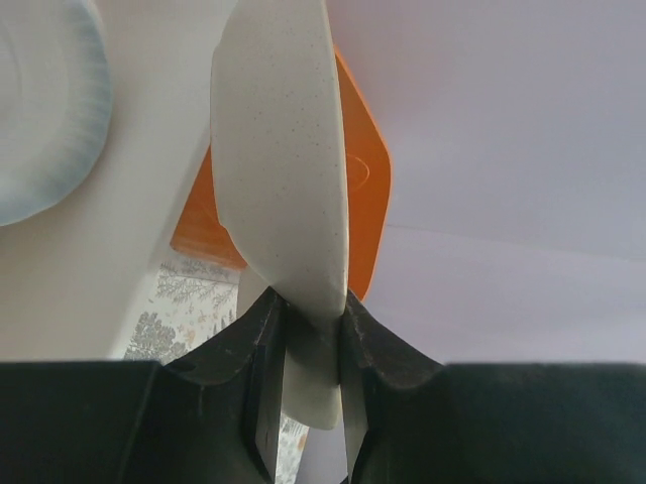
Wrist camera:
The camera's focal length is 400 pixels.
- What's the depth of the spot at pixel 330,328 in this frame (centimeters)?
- About 12.6 cm.
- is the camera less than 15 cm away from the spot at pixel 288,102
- Yes
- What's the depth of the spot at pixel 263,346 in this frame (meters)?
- Close to 0.090 m.
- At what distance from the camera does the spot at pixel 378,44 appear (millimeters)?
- Around 486 mm.
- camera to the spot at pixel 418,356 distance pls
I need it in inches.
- I'd estimate 3.2 in.
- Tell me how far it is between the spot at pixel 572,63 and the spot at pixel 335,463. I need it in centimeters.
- Straight line: 95.6 cm.
